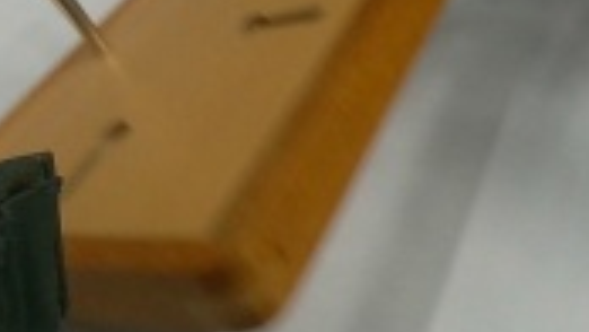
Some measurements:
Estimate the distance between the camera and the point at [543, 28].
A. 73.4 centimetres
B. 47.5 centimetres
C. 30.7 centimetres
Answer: C
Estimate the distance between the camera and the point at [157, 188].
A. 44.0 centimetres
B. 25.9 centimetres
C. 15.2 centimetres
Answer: C
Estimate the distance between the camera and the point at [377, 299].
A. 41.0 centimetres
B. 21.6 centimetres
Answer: B
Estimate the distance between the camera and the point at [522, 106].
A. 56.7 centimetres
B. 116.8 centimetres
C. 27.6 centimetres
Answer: C
